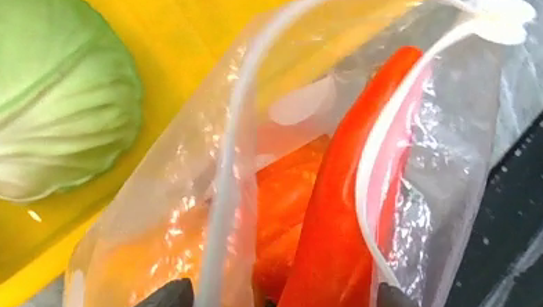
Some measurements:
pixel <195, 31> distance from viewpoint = 0.37 m
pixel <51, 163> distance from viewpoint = 0.26 m
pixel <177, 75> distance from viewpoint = 0.36 m
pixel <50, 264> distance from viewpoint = 0.26 m
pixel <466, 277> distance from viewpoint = 0.42 m
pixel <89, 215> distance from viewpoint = 0.32 m
